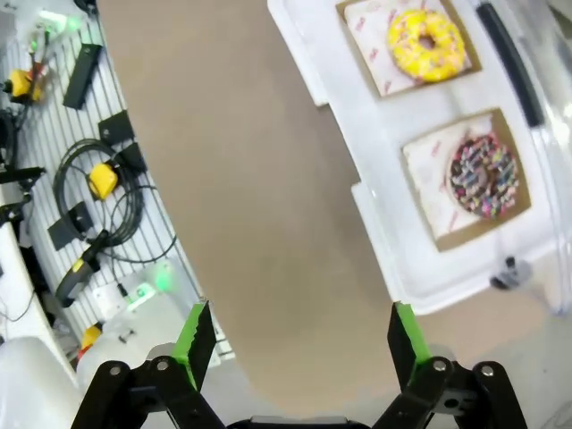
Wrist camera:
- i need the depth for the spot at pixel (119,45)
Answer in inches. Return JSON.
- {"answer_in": 15.6}
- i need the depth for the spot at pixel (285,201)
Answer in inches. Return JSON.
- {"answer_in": 15.7}
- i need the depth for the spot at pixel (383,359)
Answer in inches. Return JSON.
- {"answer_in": 16.3}
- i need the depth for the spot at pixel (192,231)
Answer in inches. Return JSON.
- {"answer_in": 16.7}
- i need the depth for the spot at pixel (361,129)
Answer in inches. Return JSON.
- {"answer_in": 14.3}
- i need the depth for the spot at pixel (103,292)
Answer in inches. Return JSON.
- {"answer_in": 24.4}
